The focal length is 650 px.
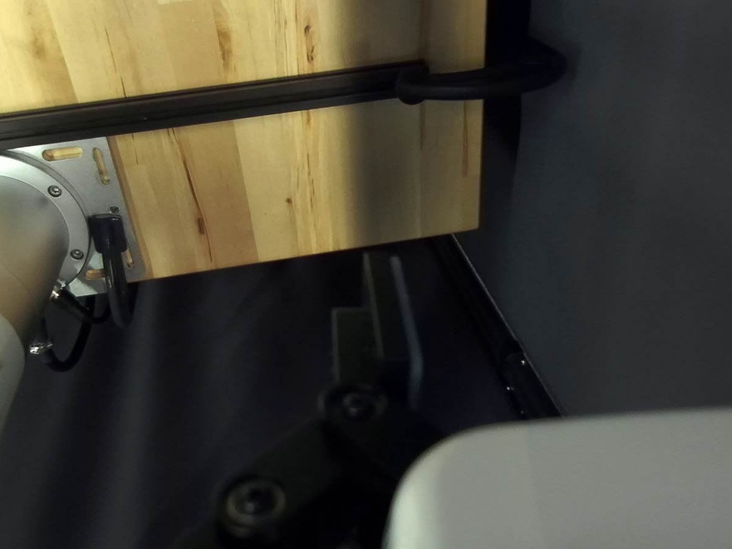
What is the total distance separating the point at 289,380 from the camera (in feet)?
2.338

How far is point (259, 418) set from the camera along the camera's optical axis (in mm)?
678

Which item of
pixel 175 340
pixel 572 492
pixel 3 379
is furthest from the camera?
pixel 175 340

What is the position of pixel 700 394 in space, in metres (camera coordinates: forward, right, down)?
(0.432, 0.212, 0.077)

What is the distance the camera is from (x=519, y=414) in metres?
0.663

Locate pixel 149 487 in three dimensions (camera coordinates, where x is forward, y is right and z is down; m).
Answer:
(0.620, -0.213, 0.210)

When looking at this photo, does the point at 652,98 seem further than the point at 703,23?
Yes

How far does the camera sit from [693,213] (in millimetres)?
411

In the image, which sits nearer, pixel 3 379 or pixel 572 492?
pixel 572 492

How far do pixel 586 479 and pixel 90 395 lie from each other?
0.725 meters

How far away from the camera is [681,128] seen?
1.336 feet

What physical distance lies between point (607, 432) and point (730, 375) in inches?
14.84

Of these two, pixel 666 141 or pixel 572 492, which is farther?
pixel 666 141

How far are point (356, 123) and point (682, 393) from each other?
294 mm

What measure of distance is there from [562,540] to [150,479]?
2.075ft

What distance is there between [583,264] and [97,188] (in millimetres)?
390

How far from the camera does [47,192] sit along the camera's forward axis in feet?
1.510

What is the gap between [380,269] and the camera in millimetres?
133

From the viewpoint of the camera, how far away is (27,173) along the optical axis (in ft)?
1.489

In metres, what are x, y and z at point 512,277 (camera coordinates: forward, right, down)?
(0.688, 0.150, 0.003)

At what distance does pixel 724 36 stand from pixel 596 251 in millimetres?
192

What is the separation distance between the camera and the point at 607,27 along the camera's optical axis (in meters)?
0.460

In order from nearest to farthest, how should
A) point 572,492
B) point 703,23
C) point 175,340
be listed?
point 572,492 → point 703,23 → point 175,340
